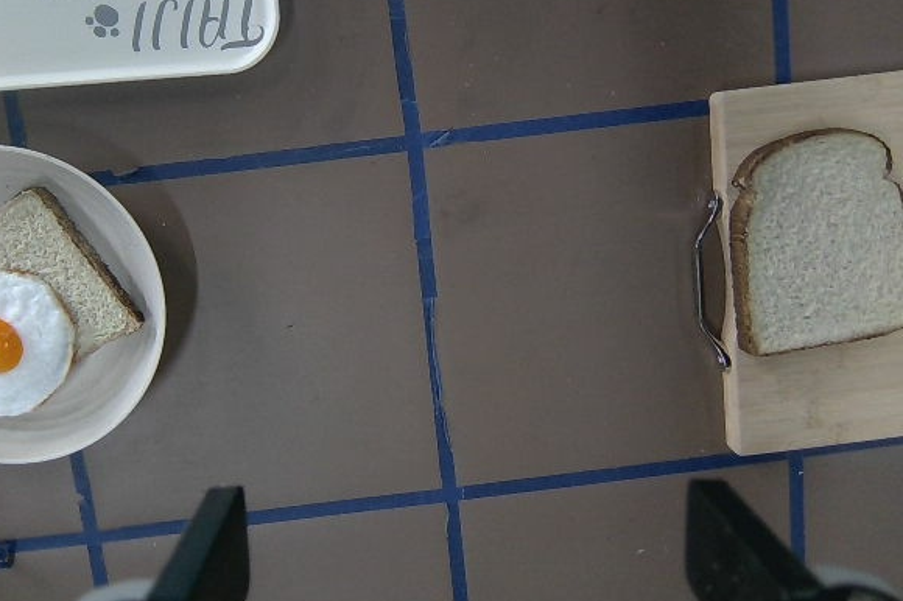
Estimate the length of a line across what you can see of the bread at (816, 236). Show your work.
Real span ≈ 13.3 cm
Edges: (816, 131), (816, 346)
Span in the image = 346 − 131 = 215 px
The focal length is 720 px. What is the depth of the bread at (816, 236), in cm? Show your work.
Distance from the camera = focal length × real span ÷ span in the image = 720 × 13.3 ÷ 215 = 44.5 cm
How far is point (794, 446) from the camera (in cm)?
47.5
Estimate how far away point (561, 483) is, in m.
0.489
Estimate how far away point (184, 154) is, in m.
0.451
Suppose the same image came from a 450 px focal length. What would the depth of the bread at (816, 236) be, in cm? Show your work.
Distance from the camera = focal length × real span ÷ span in the image = 450 × 13.3 ÷ 215 = 27.8 cm
